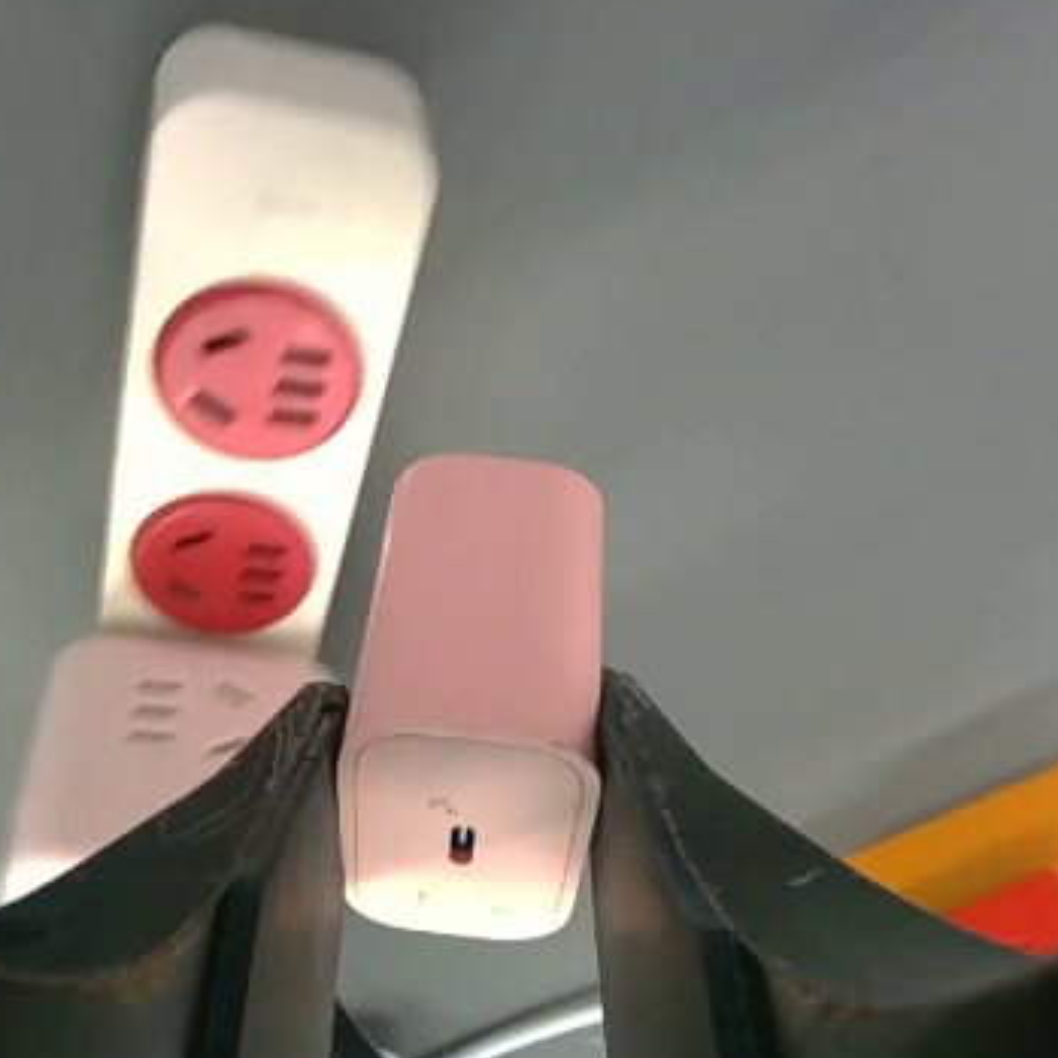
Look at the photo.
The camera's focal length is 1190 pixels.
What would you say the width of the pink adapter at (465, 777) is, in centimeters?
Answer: 2.6 cm.
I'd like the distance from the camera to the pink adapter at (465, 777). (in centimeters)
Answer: 12.2 cm.
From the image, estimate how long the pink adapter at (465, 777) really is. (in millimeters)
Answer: 55 mm.
